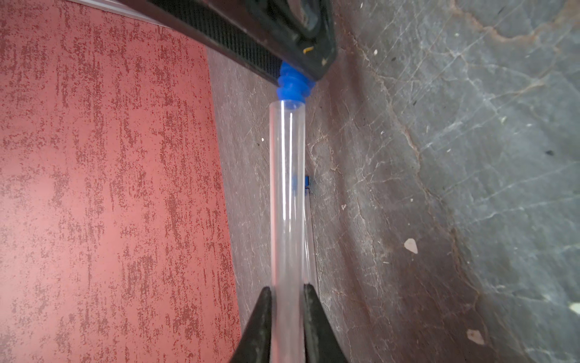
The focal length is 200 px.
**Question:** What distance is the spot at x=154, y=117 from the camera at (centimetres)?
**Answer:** 53.8 cm.

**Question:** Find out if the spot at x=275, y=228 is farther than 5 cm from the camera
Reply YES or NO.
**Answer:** YES.

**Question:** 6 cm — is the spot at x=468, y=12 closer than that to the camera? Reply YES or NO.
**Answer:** NO.

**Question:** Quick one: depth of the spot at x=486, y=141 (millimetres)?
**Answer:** 99 mm.

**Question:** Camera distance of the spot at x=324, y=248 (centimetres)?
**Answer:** 20.9 cm.

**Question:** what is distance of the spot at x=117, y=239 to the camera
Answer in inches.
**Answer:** 17.4 in.

